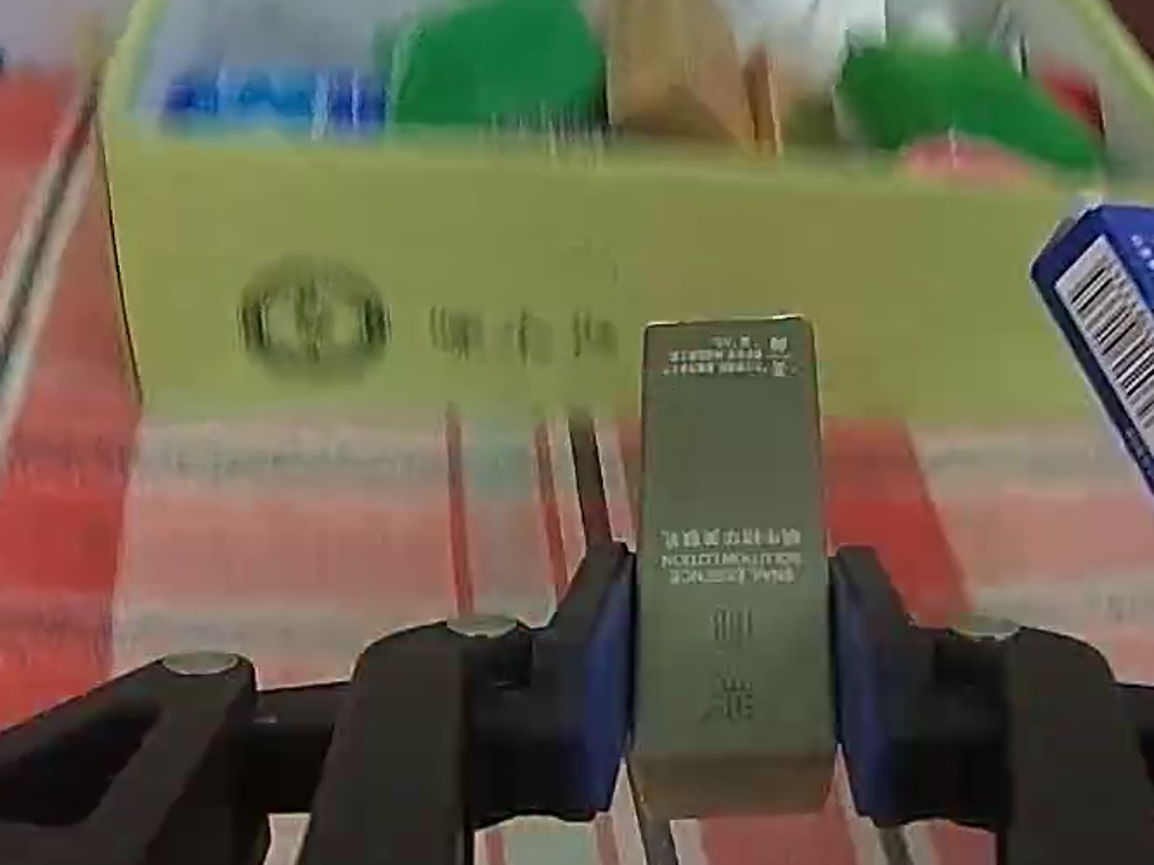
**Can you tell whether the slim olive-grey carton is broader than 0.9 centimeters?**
Yes

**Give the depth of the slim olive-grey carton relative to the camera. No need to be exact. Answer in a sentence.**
I'd say 14 centimeters.

